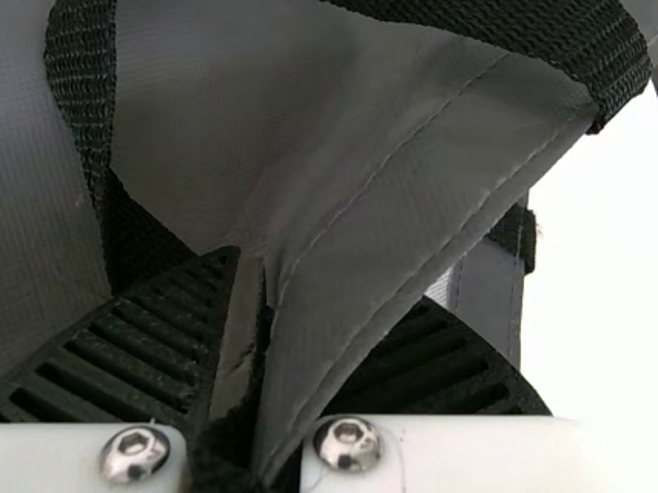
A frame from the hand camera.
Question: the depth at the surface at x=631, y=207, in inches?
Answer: ~17.8 inches

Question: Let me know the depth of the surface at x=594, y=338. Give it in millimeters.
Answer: ~413 millimeters

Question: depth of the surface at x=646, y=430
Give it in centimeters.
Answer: ~41.9 centimeters

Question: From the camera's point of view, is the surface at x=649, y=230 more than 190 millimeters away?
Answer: yes

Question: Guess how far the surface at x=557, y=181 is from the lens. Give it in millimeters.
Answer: ~424 millimeters

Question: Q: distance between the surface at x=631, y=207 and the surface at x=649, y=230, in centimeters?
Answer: ~2.3 centimeters

